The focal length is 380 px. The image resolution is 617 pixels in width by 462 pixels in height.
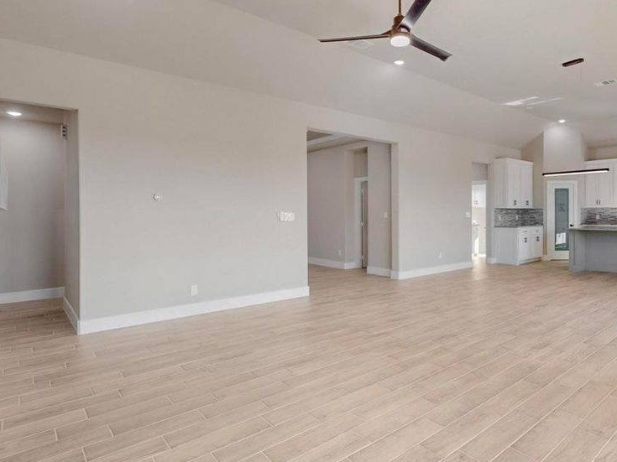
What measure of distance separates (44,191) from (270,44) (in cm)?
430

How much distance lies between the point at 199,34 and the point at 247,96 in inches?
49.6

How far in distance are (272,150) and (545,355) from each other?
4024 millimetres

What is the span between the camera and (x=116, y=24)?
3660mm

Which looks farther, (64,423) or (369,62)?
(369,62)

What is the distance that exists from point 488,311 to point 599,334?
116 cm

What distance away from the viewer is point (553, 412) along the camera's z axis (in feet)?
8.50

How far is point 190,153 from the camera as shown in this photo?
15.6 ft

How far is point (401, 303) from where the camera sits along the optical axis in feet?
18.5

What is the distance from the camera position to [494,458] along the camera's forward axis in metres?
2.10

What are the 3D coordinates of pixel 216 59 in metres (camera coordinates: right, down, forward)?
(-1.12, -2.07, 4.47)

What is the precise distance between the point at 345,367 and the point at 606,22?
16.3 feet

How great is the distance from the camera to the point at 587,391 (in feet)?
9.59

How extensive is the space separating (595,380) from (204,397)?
9.72 feet

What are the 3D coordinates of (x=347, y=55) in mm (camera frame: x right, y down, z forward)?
(520, -2372, 5158)

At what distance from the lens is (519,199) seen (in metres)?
10.2

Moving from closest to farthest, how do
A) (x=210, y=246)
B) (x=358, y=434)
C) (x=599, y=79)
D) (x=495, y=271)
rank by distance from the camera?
(x=358, y=434) < (x=210, y=246) < (x=599, y=79) < (x=495, y=271)

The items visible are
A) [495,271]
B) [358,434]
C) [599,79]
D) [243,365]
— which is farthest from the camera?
[495,271]

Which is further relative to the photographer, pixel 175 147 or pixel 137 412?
pixel 175 147

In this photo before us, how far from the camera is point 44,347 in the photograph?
3607mm

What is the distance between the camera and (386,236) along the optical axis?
8.11 metres

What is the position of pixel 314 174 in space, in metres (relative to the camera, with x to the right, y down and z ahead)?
(0.13, -1.44, 9.75)
